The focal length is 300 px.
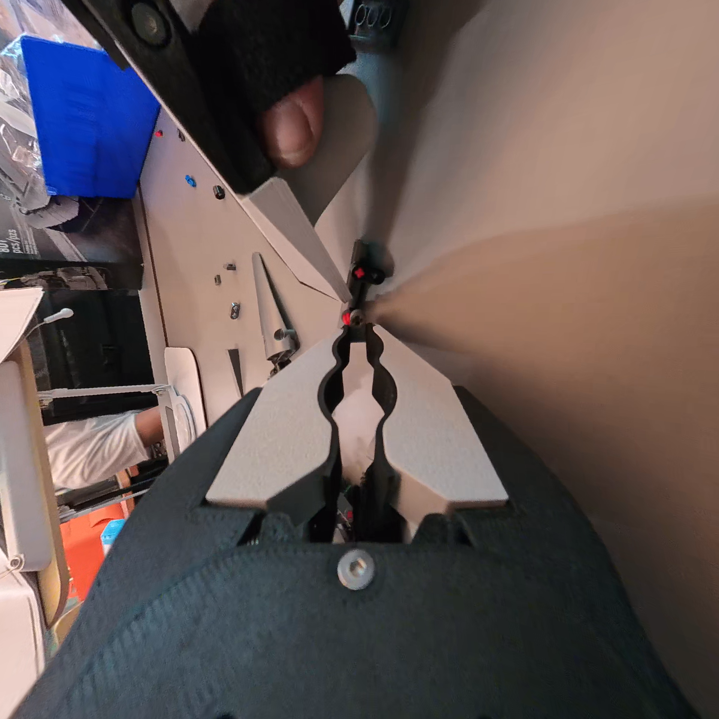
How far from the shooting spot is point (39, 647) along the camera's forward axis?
0.910 ft

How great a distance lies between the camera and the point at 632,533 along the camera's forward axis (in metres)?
0.09

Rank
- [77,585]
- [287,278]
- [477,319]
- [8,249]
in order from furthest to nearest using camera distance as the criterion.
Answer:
1. [77,585]
2. [8,249]
3. [287,278]
4. [477,319]

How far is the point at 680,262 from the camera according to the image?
7.5 cm

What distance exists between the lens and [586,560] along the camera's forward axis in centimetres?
5.4

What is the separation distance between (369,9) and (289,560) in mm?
191

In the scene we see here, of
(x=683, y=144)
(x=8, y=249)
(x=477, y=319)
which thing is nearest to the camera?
(x=683, y=144)

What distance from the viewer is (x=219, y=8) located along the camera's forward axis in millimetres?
71

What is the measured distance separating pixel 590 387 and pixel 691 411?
21 mm

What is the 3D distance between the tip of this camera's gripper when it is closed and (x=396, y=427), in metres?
0.08

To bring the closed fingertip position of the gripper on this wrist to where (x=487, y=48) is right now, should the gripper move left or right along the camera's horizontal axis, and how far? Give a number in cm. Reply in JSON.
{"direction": "right", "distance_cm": 4.2}

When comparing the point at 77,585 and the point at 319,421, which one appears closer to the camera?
the point at 319,421

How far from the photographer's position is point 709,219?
0.07m

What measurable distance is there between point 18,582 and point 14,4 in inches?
22.82

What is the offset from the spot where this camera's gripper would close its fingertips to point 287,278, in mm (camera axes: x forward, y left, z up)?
(53, 49, 40)

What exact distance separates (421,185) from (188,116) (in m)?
0.08

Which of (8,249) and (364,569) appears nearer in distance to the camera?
(364,569)

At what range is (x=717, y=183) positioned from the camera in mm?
69

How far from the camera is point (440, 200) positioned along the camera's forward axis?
118mm

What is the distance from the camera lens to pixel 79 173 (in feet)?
1.32

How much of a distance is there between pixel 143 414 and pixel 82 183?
93.1 cm

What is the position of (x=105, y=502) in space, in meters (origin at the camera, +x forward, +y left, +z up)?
(1.228, 1.034, -0.583)

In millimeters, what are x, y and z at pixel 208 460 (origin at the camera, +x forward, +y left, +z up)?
(72, 36, -24)

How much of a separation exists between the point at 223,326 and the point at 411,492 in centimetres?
28.4

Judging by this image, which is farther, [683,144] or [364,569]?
[683,144]

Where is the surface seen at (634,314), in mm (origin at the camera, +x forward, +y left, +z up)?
(83, -75, 12)

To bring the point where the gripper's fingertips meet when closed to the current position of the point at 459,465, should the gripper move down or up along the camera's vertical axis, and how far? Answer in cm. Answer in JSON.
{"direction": "down", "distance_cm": 4.0}
